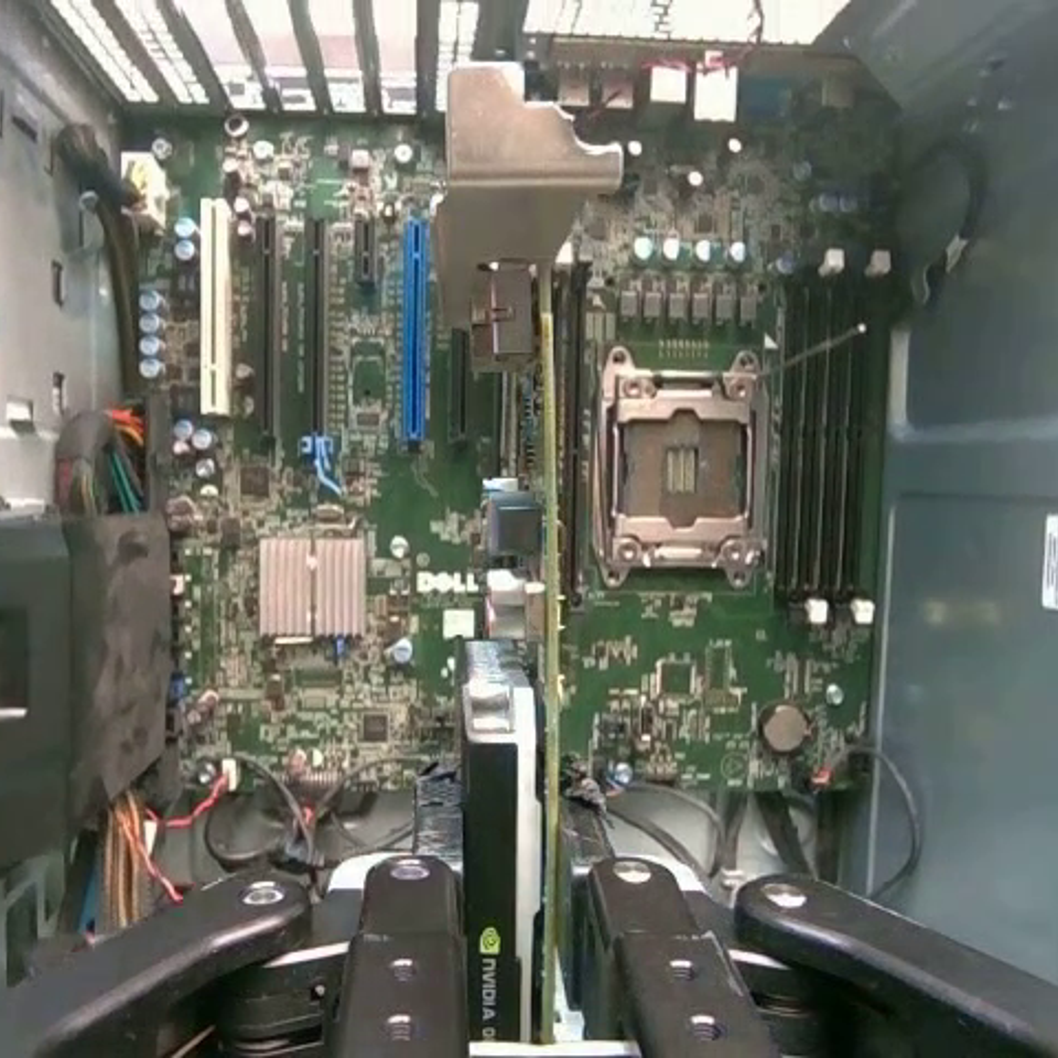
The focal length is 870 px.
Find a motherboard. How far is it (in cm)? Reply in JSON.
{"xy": [355, 512], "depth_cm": 37.1}
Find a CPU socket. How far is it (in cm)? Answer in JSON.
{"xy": [682, 439], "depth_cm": 37.3}
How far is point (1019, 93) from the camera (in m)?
0.294
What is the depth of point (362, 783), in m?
0.380
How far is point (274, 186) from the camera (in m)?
0.360
